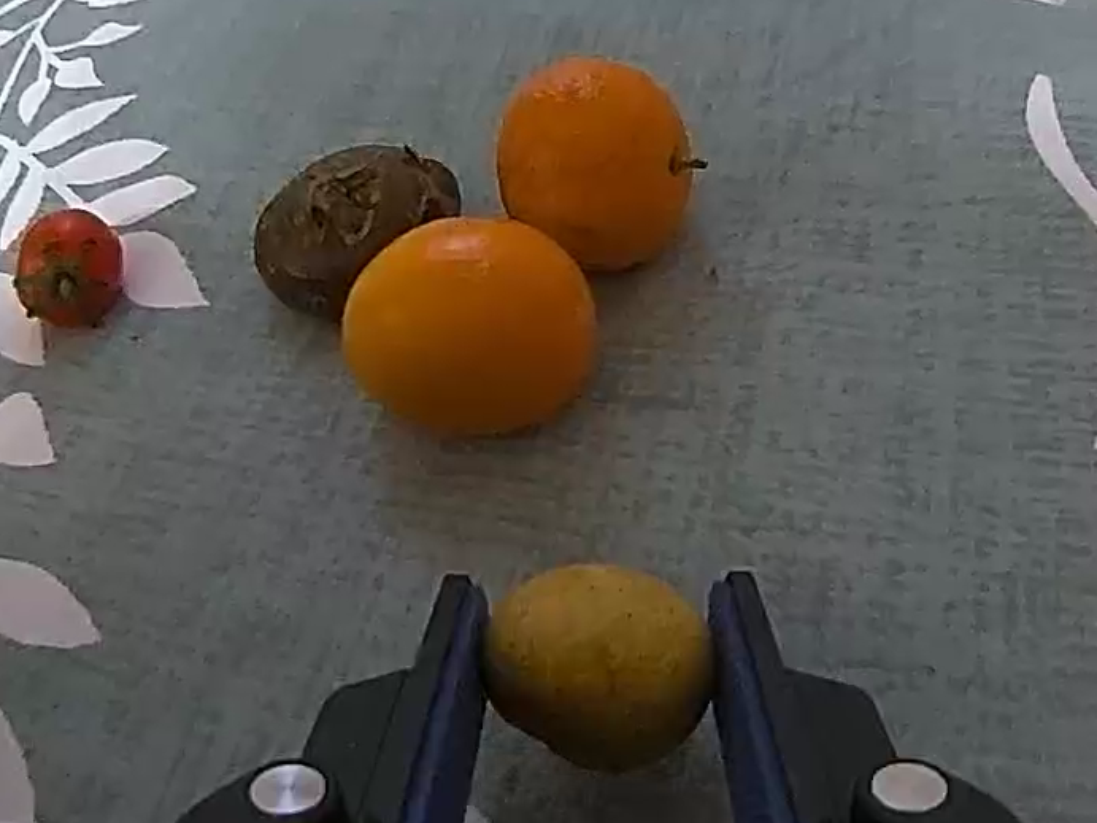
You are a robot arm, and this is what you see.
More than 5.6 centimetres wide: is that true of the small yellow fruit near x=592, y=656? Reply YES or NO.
NO.
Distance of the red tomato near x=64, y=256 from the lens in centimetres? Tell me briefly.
19.0 centimetres.
